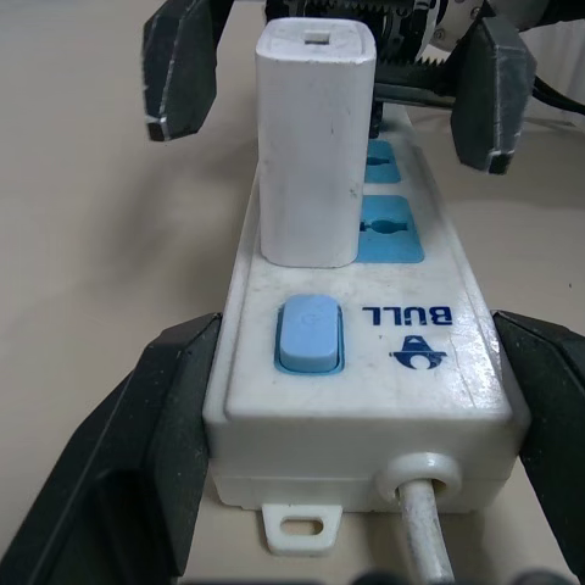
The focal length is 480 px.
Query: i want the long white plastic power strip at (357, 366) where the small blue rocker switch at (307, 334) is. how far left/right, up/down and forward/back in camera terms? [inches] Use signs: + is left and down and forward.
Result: +0.4, -0.2, +0.0
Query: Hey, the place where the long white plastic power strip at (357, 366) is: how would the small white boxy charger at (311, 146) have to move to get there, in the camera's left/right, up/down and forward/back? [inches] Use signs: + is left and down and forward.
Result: -0.3, +1.6, -0.1
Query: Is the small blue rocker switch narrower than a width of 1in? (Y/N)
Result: Y.
